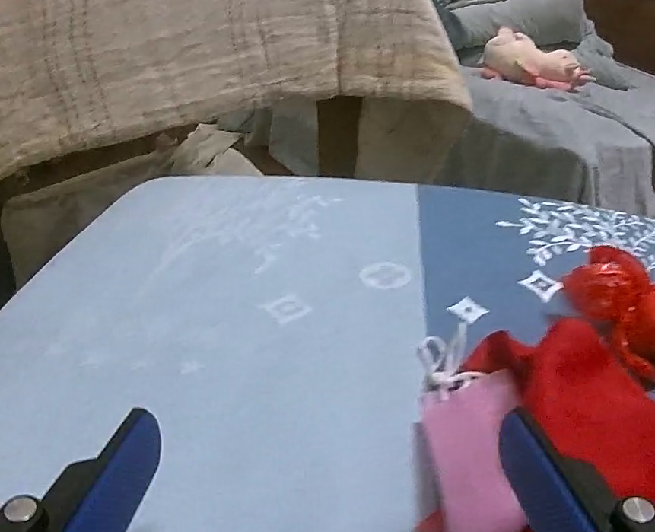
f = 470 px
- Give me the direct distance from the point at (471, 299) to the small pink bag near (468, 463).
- 13.6 cm
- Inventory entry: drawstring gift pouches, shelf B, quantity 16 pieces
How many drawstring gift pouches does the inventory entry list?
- The entry lists 16 pieces.
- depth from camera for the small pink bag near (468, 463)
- 14.8 cm
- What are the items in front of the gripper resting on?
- A table with a blue patterned covering
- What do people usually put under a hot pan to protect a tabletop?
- A trivet or heatproof mat
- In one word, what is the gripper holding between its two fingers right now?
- Nothing
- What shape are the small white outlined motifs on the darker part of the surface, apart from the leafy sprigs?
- They are diamond-shaped with slightly curved-in sides.
